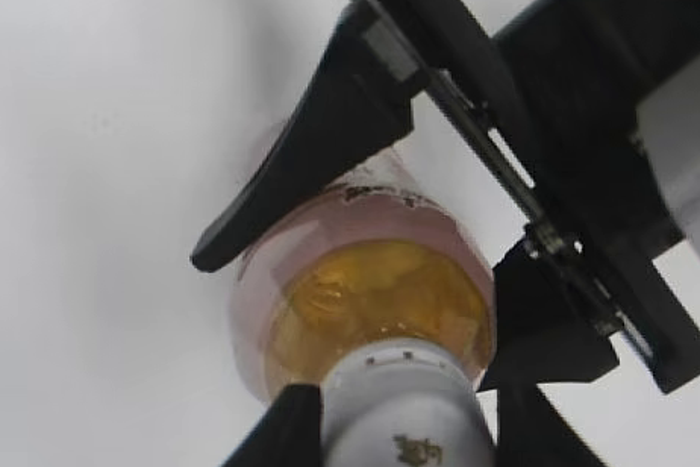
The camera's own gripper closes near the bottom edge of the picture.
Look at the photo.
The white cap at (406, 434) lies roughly 1.3 centimetres from the fingertips.
